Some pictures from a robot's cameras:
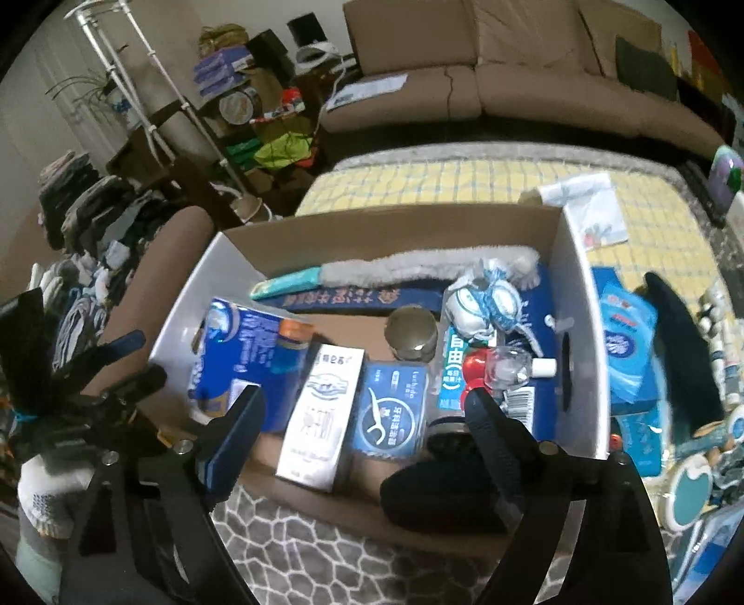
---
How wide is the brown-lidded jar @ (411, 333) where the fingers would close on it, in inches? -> Just about 1.9 inches.
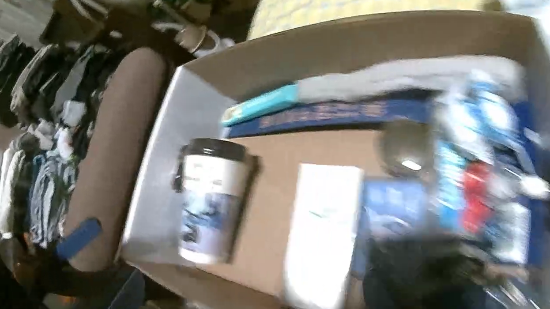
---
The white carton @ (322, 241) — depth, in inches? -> 8.7 inches or so.
